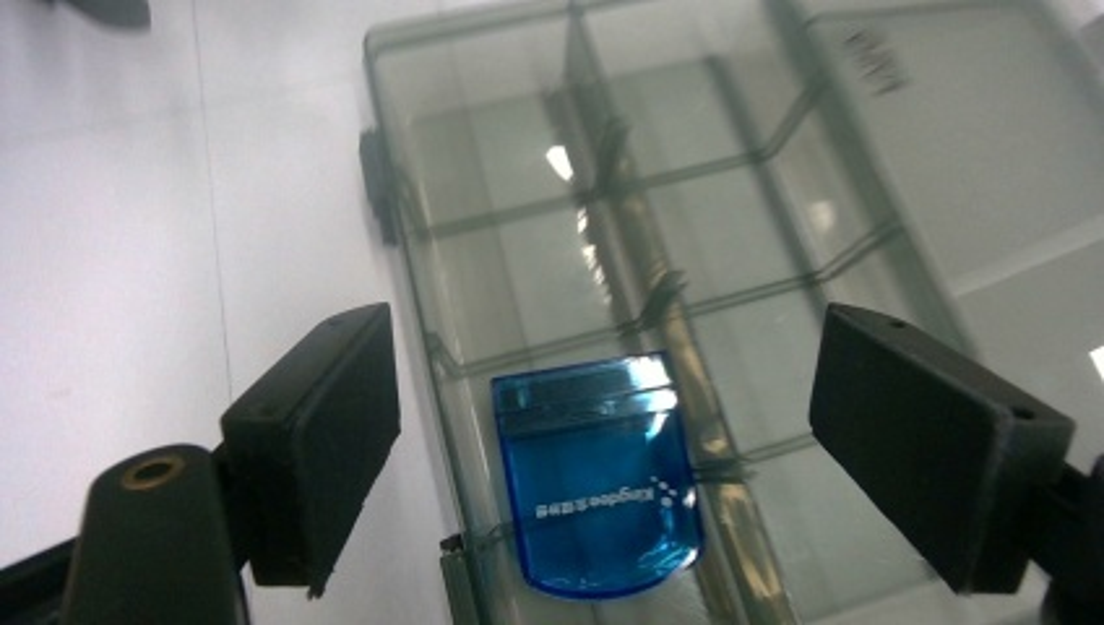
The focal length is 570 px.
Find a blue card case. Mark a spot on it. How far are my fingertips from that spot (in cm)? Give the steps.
Where the fingertips would meet: pixel (595, 345), depth: about 11.2 cm
Blue card case: pixel (597, 475), depth: about 14.4 cm
Ahead = object depth - fingertip depth = 14.4 - 11.2 = 3.2 cm
Right of the fingertips: about 0.3 cm
Down from the fingertips: about 3.5 cm
Distance = sqrt(ahead^2 + right^2 + down^2) = sqrt(3.2^2 + 0.3^2 + 3.5^2) = 4.8 cm
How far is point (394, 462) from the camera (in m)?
0.17
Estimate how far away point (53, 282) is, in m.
0.18
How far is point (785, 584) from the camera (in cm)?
15.9
